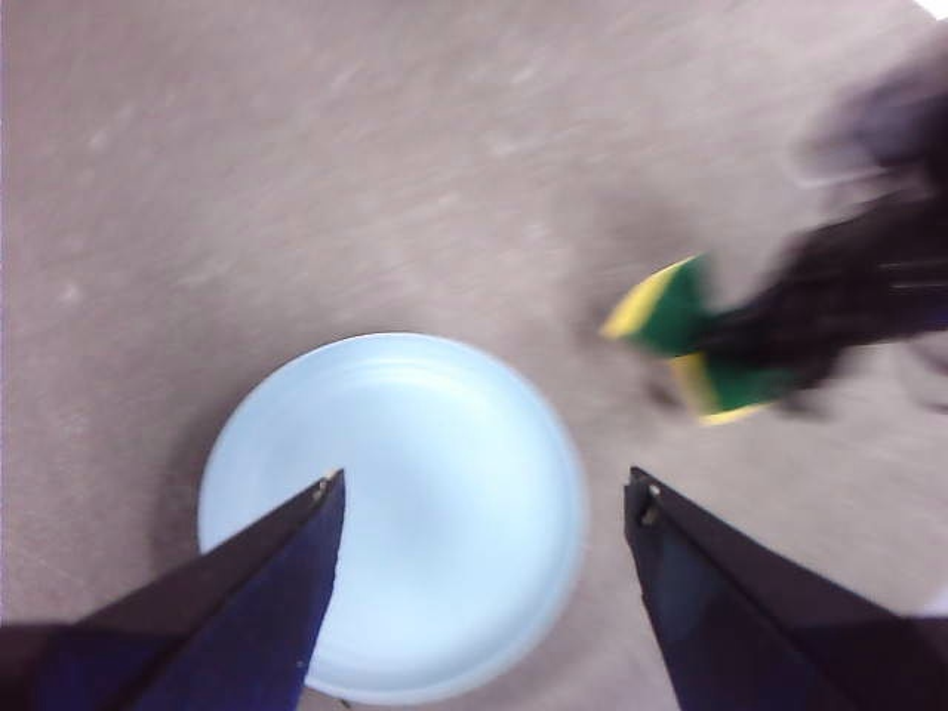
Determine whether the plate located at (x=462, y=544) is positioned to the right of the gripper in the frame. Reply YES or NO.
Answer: NO
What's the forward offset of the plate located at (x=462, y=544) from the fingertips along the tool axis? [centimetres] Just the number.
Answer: 20.2
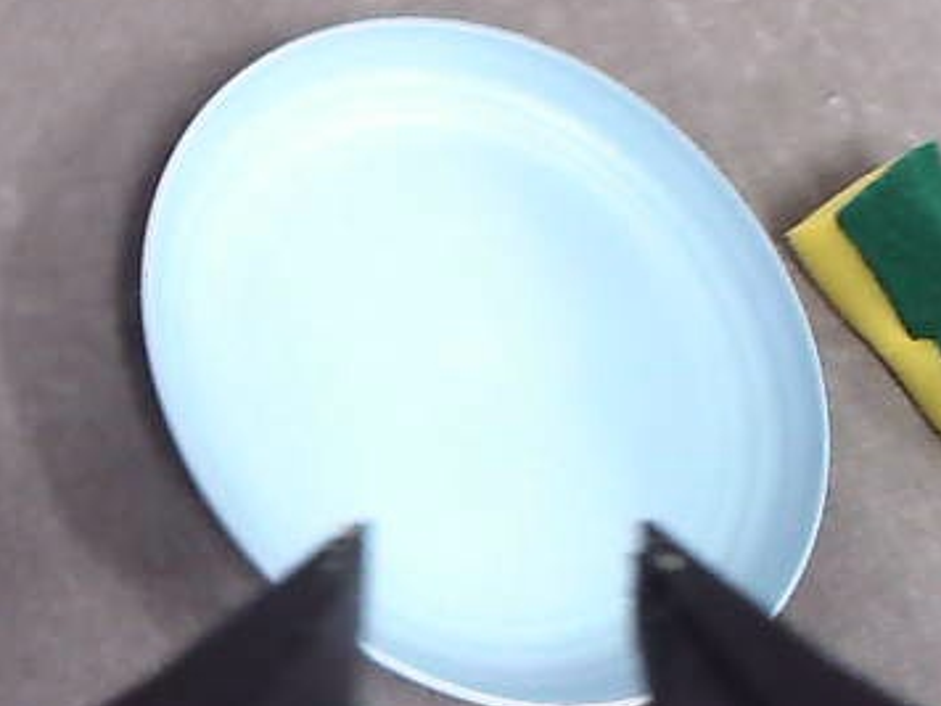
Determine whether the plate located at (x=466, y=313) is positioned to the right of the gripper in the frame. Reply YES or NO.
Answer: NO
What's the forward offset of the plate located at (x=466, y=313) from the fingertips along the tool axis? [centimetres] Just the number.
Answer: 20.5
